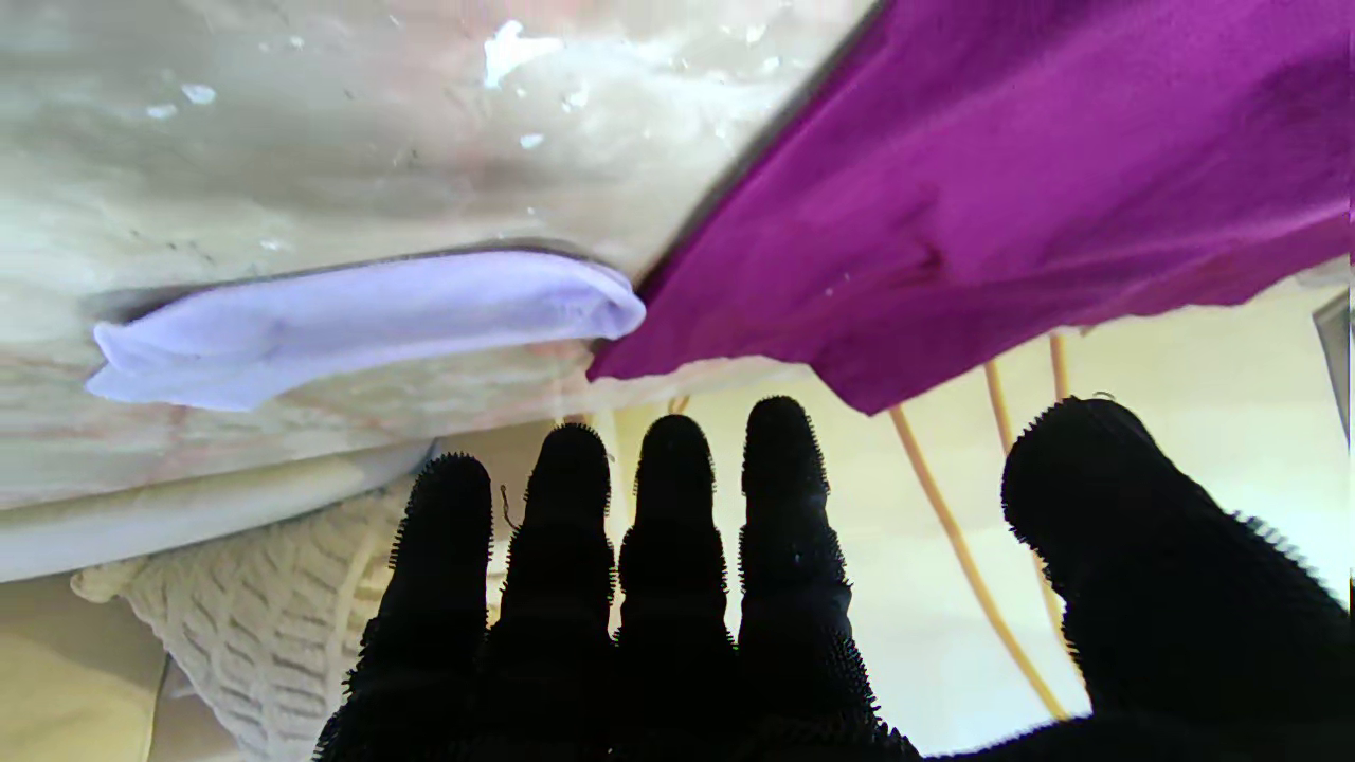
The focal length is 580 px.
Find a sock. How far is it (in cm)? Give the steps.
Position in the image: (360, 318)
Edge pixels: (92, 376), (620, 273)
Apparent size = √((620 − 92)² + (376 − 273)²) = 538 px
True size ≈ 19.7 cm
Distance = focal length × true size / apparent size = 580 × 19.7 / 538 = 21.2 cm
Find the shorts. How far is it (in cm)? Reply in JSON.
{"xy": [1006, 202], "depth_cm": 19.0}
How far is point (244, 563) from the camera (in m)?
0.390
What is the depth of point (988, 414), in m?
0.485
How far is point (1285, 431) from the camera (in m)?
0.484
